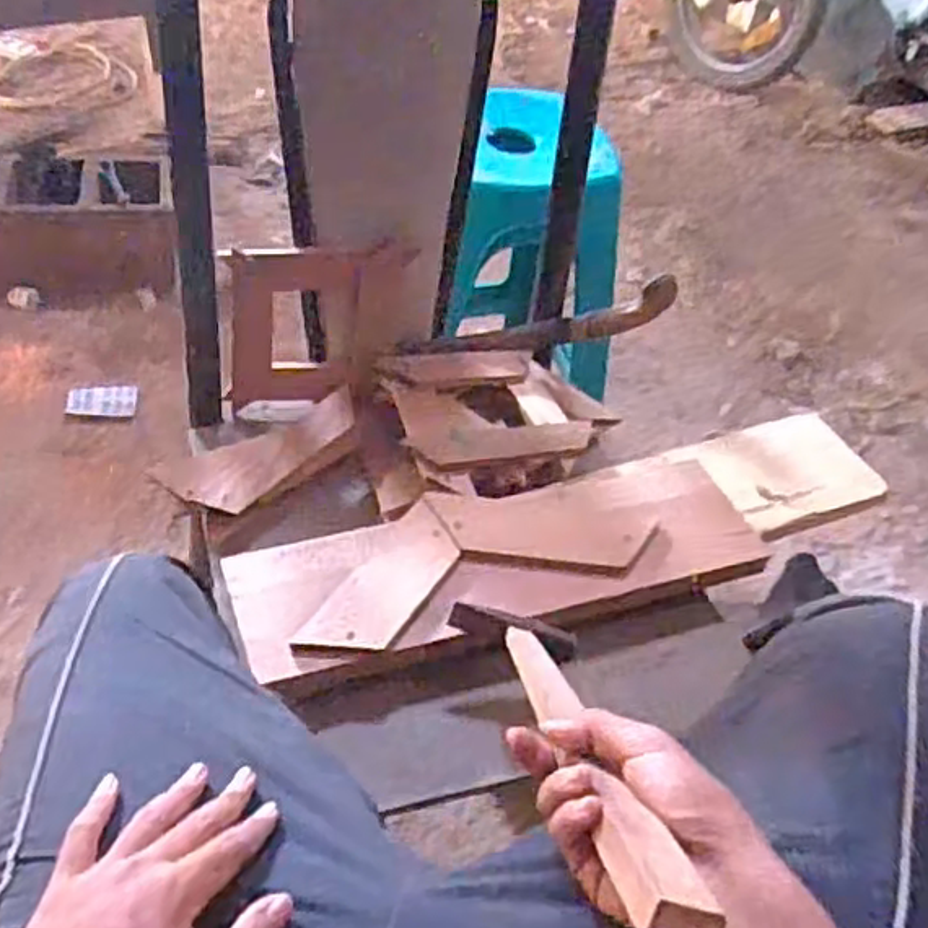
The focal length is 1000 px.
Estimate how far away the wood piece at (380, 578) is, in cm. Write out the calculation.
Edge pixels: (424, 504), (292, 648)
True size ≈ 14.4 cm
Size in pixels = √((424 - 292)² + (648 - 504)²) = 195 px
Distance = focal length × true size / size in pixels = 1000 × 14.4 / 195 = 73.8 cm
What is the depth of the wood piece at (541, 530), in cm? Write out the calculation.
Edge pixels: (423, 499), (659, 528)
True size ≈ 18.8 cm
Size in pixels = √((659 - 423)² + (528 - 499)²) = 238 px
Distance = focal length × true size / size in pixels = 1000 × 18.8 / 238 = 79.0 cm
